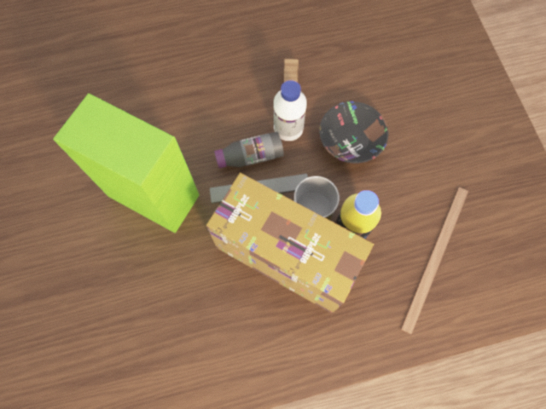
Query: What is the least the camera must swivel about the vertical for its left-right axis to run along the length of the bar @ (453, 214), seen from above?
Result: ~63 deg.
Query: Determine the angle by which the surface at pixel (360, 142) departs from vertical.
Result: ~90 deg.
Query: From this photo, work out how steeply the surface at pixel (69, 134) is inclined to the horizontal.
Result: ~0 deg.
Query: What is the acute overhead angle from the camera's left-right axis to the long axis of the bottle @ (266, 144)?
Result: ~15 deg.
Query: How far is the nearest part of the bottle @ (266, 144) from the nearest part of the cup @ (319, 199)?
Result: ~7.0 cm.
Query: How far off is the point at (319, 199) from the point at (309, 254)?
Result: ~17.5 cm.
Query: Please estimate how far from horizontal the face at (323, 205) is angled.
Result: ~0 deg.
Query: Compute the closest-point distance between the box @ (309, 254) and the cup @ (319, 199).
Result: ~1.0 cm.
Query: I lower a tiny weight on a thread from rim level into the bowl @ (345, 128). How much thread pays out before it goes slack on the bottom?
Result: ~2.4 cm.
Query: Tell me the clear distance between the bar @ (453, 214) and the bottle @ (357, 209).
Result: ~10.3 cm.
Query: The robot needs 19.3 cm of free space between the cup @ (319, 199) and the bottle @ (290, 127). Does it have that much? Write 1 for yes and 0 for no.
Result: 0
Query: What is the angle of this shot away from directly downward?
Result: ~19 deg.
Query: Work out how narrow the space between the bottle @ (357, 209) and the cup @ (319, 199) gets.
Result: ~0.7 cm.
